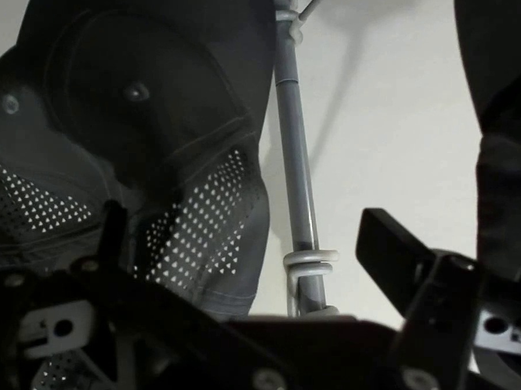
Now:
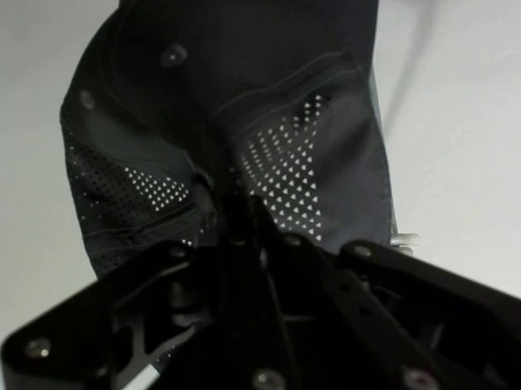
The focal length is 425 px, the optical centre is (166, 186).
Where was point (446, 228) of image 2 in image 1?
hidden
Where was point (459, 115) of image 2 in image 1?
[382, 136]
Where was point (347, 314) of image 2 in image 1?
on the gripper
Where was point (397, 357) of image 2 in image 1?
on the gripper
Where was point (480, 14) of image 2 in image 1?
[403, 43]
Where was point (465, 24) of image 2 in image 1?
[389, 52]
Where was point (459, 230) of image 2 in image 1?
hidden
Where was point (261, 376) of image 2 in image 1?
on the gripper
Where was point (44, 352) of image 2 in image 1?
on the gripper
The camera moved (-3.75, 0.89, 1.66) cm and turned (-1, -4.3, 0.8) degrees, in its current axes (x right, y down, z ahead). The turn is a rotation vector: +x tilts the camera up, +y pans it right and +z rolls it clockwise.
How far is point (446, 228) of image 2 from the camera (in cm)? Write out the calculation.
Same point in image 1: hidden, so can't triangulate
Depth by eye ~ 56.5 cm
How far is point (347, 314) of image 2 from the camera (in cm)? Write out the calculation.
Same point in image 1: it moves with the camera, so can't triangulate
Depth by eye ~ 8.9 cm
